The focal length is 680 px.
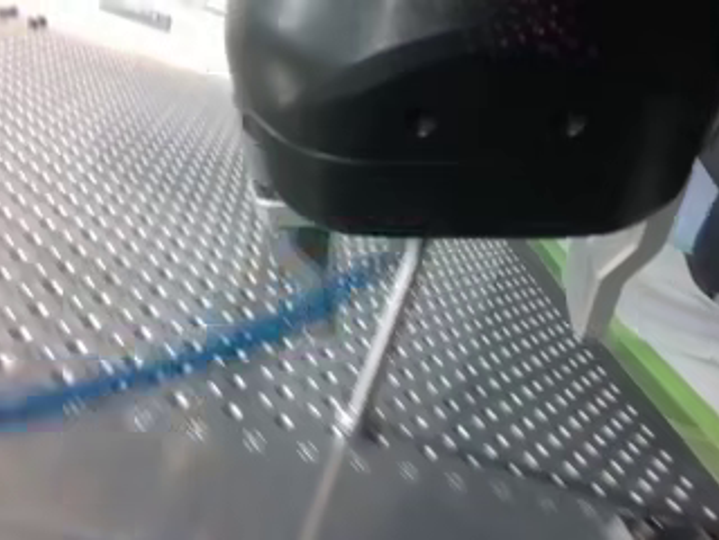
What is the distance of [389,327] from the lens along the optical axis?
0.260 metres

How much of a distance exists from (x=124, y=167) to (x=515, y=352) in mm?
279

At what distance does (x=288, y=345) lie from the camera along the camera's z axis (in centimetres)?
31.9

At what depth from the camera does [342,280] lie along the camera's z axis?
0.411 m

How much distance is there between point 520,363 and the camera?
386 mm

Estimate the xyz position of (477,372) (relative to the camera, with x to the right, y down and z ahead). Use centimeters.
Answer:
(6.2, 5.4, 35.7)

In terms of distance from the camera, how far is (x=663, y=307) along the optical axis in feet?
2.050

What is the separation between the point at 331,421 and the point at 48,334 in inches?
4.46

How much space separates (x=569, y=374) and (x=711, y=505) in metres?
0.106

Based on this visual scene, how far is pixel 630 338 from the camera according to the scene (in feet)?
1.603

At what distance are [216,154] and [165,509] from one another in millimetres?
396

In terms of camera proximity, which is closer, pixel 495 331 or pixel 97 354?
pixel 97 354

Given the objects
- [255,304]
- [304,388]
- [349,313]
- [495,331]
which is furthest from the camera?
[495,331]

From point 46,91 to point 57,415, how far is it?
0.404 meters

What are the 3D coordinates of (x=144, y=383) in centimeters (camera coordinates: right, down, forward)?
(-8.0, 4.2, 25.9)

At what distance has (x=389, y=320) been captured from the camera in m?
0.259

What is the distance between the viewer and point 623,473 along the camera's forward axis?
0.311m

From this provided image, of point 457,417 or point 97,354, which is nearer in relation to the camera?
point 97,354

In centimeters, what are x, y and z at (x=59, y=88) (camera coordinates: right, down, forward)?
(-24.1, -14.6, 57.5)

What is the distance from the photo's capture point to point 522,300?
48.6 centimetres

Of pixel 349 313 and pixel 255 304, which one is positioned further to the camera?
pixel 349 313

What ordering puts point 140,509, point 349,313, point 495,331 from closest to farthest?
point 140,509 < point 349,313 < point 495,331

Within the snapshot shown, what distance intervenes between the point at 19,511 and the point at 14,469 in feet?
0.057
